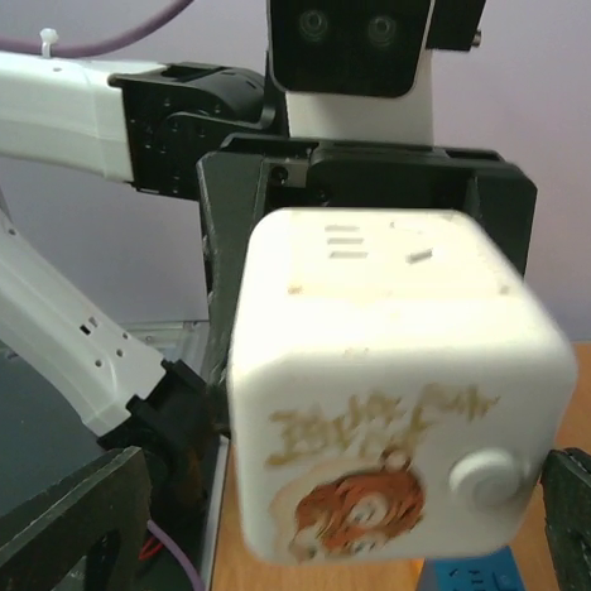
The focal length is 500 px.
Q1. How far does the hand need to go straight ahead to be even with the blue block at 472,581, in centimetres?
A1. 14.2 centimetres

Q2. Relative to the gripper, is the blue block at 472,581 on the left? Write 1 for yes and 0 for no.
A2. 0

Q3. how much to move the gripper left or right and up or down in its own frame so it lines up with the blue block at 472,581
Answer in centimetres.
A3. 8.5 centimetres right; 23.9 centimetres down

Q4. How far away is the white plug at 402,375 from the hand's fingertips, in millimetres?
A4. 31 millimetres

